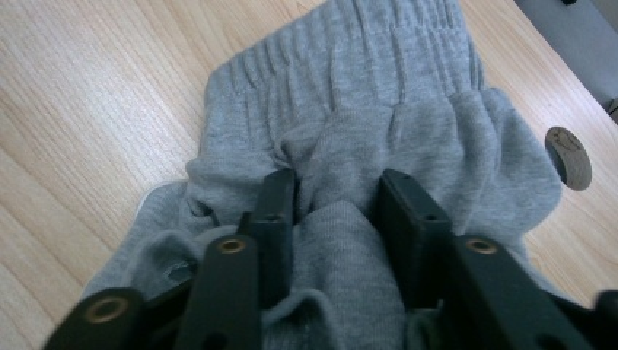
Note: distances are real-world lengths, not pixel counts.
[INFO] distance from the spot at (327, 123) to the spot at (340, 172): 1.5 centimetres.
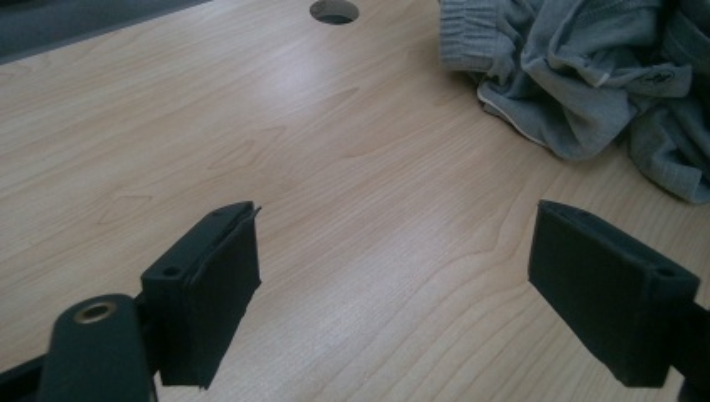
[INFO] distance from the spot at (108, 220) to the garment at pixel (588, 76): 29.9 centimetres.
